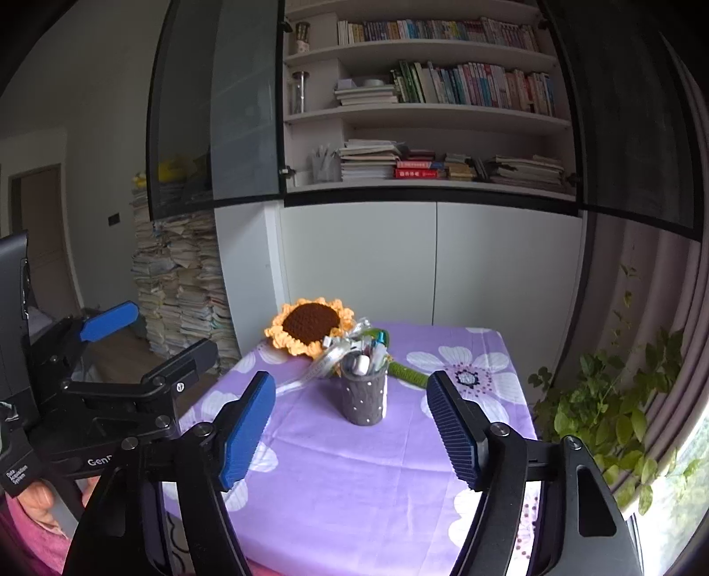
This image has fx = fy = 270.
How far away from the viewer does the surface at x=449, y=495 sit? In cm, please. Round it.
About 26 centimetres
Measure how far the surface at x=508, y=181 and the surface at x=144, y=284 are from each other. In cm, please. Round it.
About 189 centimetres
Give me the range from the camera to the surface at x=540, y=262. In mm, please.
About 730 millimetres
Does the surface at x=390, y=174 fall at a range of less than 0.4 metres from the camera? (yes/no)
No
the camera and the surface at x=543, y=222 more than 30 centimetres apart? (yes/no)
Yes
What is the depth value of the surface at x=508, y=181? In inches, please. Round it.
About 30 inches
